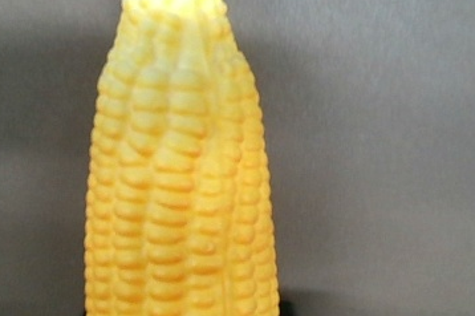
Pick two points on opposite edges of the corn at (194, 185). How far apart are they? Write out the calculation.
Physical size ≈ 4.2 cm
Endpoints: (89, 185), (268, 185)
Size in pixels = 268 − 89 = 179 px
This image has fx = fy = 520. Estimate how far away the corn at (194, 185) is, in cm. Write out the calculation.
Depth = focal length × physical size ÷ size in pixels = 520 × 4.2 ÷ 179 = 12.2 cm
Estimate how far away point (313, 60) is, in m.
0.14
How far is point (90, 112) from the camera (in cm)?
13.8
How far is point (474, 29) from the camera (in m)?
0.13
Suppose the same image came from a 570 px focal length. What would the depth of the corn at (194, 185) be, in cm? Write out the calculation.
Depth = focal length × physical size ÷ size in pixels = 570 × 4.2 ÷ 179 = 13.4 cm
